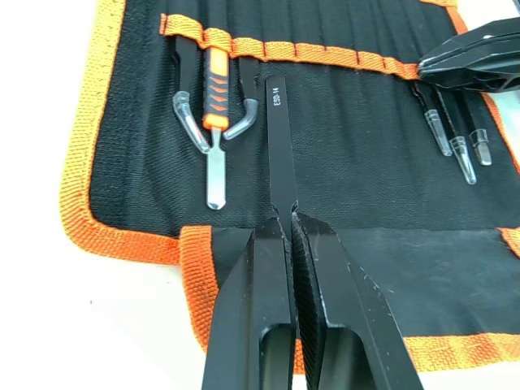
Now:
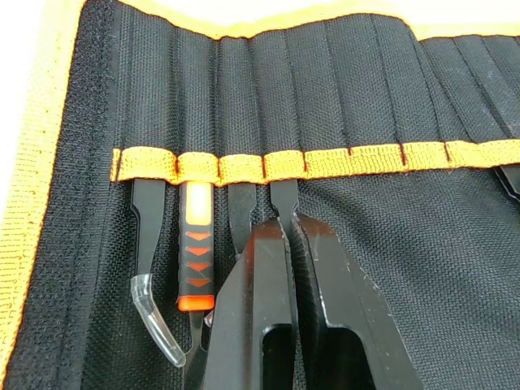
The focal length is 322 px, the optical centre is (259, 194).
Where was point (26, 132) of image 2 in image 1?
out of view
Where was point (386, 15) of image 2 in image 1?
out of view
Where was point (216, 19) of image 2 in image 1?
out of view
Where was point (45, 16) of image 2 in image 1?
out of view
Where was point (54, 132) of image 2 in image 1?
out of view
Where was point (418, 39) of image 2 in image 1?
out of view
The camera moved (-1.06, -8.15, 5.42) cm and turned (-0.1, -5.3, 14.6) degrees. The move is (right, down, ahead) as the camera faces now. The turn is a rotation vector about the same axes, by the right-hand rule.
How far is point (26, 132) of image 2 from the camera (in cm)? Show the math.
In image 1: out of view, so can't triangulate
Depth ≈ 9.6 cm
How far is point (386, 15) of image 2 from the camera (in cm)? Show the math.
In image 1: out of view, so can't triangulate
Depth ≈ 13.4 cm
